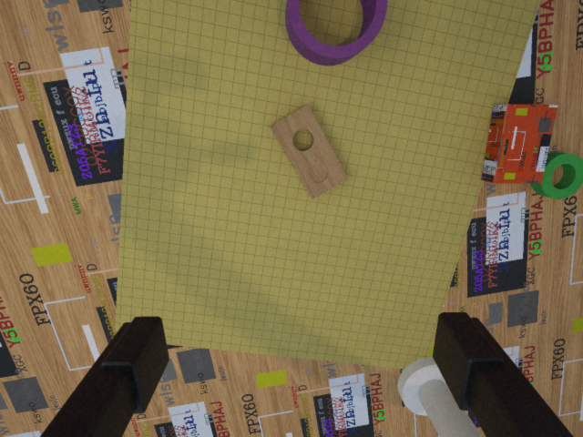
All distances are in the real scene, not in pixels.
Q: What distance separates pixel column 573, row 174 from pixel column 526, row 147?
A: 8.5 cm
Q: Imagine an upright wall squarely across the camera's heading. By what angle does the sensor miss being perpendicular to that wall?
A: 16°
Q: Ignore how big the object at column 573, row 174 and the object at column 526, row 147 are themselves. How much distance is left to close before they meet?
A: 0.5 cm
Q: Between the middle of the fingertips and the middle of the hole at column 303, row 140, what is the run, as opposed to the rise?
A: 5.1 cm
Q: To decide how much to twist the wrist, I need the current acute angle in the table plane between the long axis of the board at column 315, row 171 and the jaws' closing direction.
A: 61°
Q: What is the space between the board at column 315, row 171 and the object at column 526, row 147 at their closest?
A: 17.7 cm
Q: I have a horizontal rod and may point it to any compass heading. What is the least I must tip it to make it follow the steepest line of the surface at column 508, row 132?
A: 0°
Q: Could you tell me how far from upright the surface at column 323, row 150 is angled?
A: 90°
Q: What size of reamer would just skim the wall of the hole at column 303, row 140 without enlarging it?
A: 2.5 cm
